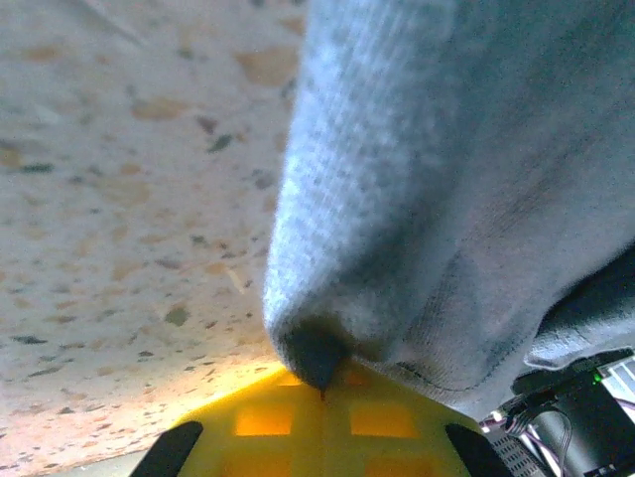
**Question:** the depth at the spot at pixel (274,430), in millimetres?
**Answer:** Roughly 72 mm from the viewpoint.

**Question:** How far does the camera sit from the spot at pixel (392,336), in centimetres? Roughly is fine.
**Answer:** About 7 cm from the camera.

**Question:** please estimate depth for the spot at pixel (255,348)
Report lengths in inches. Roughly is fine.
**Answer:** About 3 in.

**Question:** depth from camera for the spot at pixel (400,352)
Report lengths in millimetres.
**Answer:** That's 86 mm.

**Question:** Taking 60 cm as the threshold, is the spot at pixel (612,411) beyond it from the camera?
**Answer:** No.

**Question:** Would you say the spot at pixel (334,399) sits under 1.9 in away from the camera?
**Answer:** No.

